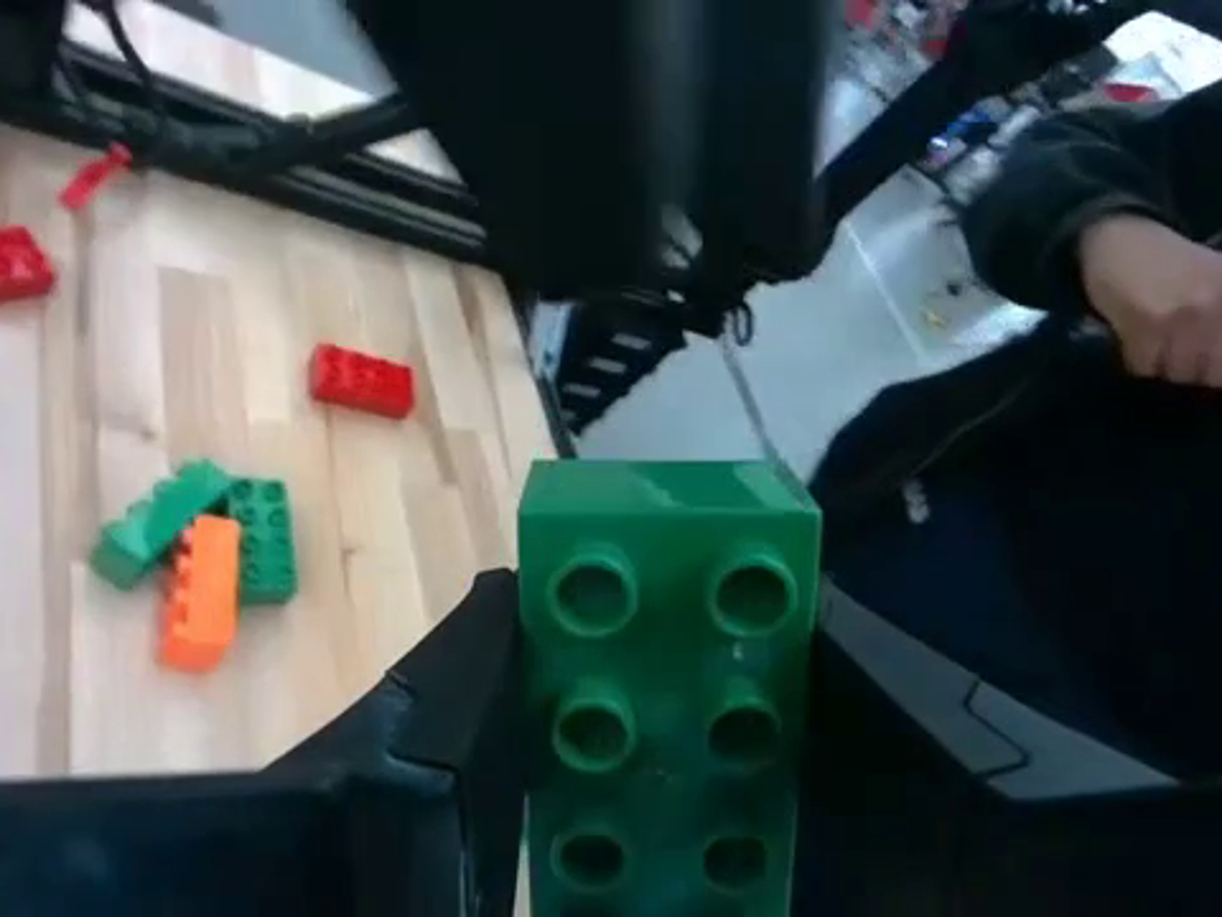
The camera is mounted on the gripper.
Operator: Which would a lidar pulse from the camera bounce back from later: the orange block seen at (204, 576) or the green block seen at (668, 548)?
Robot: The orange block.
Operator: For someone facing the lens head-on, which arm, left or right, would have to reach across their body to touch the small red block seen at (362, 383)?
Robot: Left.
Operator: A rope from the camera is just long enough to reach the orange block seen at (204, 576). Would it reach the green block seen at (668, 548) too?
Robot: Yes.
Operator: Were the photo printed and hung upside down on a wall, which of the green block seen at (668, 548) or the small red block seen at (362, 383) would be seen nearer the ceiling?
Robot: The green block.
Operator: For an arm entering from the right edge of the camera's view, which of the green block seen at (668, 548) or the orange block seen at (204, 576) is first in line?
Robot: The green block.
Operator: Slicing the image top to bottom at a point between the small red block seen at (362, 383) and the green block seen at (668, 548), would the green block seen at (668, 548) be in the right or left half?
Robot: Right.
